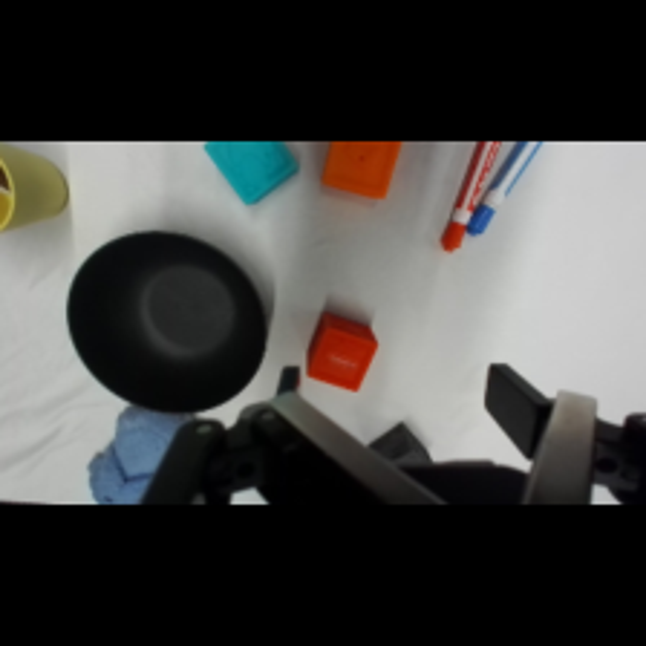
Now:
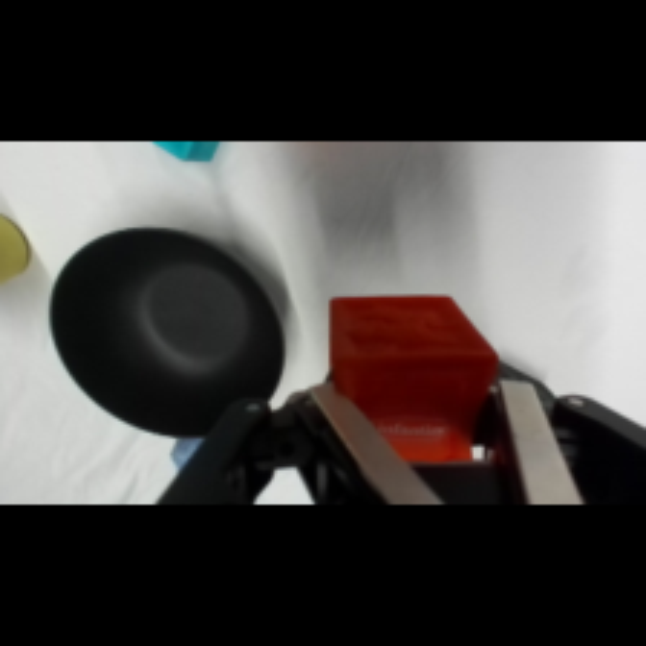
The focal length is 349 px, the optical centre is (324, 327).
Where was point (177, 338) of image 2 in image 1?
[163, 322]
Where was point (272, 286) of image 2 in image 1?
[261, 311]
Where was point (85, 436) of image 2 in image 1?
[26, 377]
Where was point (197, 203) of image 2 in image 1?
[231, 228]
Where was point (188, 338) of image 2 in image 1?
[173, 326]
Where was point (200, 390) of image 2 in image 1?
[166, 372]
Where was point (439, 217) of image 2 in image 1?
[398, 309]
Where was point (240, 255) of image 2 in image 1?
[247, 279]
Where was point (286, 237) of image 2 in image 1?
[288, 280]
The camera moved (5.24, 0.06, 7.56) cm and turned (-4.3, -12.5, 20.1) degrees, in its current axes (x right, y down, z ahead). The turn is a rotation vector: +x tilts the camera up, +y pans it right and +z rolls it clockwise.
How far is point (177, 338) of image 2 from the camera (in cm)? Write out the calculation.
Same point in image 1: (163, 322)
Lens distortion: small
Corrected for the turn = (163, 322) rotated by (4.3, 12.5, -20.1) degrees = (250, 337)
Parallax in x = 250 - 177 = 73 px
Pixels from centre = 250 - 324 = -74 px
Depth = (focal length * move right - pixels from centre * move ahead) / parallax = (349 * 5.24 - (-74) * 7.56) / 73 = (1828.76 - (-559.44)) / 73 = 2388.2 / 73 = 32.7 cm
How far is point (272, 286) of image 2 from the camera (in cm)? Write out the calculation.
Same point in image 1: (261, 311)
Lens distortion: small
Corrected for the turn = (261, 311) rotated by (4.3, 12.5, -20.1) degrees = (330, 295)
Parallax in x = 330 - 272 = 58 px
Pixels from centre = 330 - 324 = 6 px
Depth = (focal length * move right - pixels from centre * move ahead) / parallax = (349 * 5.24 - 6 * 7.56) / 58 = (1828.76 - 45.36) / 58 = 1783.4 / 58 = 30.7 cm
